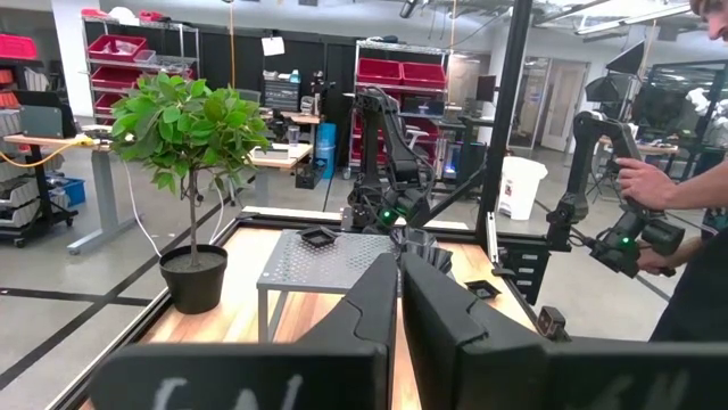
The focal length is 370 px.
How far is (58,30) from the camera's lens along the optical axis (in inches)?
168.31

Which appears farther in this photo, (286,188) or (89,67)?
(89,67)

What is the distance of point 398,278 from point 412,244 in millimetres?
599

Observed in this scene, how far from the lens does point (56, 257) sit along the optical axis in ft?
8.036

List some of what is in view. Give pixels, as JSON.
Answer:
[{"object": "person", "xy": [672, 199]}]

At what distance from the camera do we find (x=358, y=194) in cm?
106.6

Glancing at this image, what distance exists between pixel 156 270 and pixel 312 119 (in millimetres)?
2486

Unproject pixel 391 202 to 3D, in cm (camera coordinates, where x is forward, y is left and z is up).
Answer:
(90.4, -6.0, 1.7)

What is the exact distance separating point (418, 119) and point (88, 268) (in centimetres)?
360.1

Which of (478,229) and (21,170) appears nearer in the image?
(478,229)

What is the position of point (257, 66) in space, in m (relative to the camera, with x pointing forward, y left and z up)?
(4.645, 1.387, 1.802)

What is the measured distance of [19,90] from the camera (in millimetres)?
2224

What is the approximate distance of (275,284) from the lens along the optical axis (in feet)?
1.839

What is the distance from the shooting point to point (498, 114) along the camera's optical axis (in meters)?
1.019

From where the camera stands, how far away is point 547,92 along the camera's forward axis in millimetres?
5015

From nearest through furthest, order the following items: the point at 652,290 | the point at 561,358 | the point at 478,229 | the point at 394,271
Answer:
the point at 561,358 < the point at 394,271 < the point at 478,229 < the point at 652,290

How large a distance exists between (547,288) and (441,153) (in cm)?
211.8

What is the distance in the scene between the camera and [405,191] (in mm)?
880
